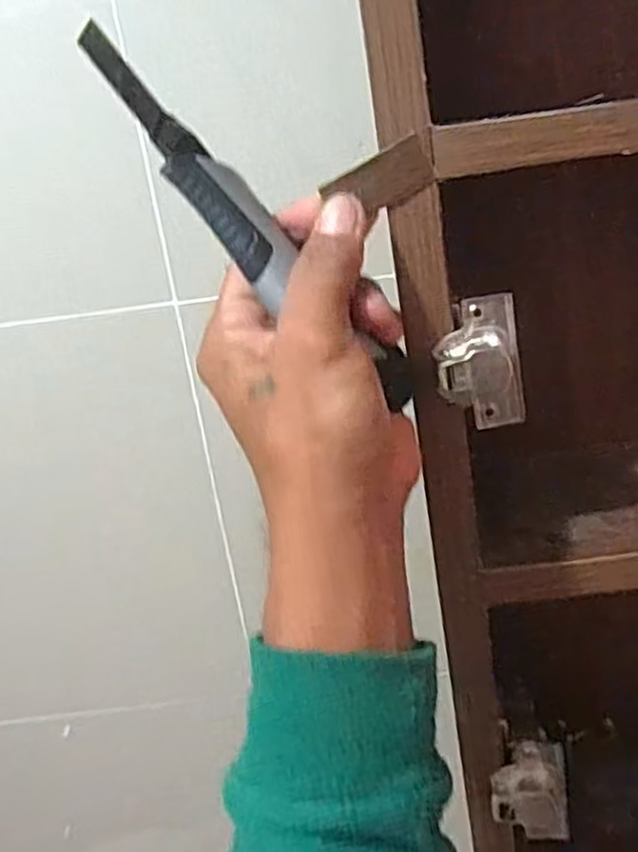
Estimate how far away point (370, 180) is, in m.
0.313
